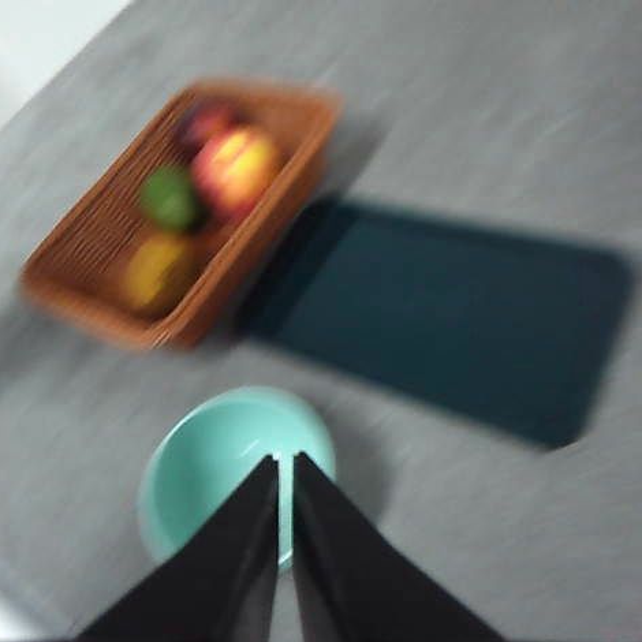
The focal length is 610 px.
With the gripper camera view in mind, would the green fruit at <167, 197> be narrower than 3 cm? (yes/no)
no
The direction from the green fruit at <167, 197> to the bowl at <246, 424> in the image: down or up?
down
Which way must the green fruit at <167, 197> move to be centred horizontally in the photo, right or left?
right
